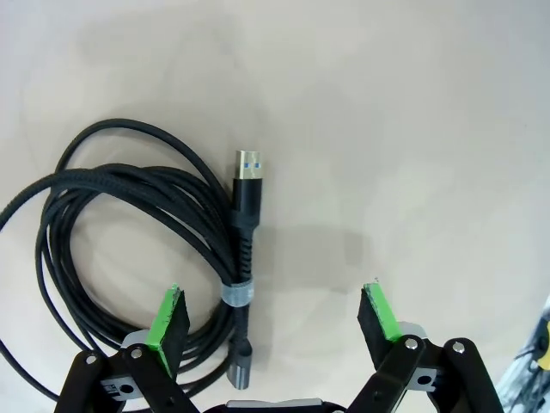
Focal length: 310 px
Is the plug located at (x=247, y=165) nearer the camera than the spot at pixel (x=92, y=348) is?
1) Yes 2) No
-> 1)
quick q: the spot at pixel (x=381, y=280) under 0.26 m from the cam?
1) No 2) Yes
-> 2)
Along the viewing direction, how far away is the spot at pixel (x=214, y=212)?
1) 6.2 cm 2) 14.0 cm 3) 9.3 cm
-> 2)
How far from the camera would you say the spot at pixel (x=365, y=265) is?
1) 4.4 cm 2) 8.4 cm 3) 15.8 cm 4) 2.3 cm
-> 3)
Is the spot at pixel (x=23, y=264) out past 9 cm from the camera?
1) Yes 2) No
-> 1)
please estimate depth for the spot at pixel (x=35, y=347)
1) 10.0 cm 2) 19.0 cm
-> 2)
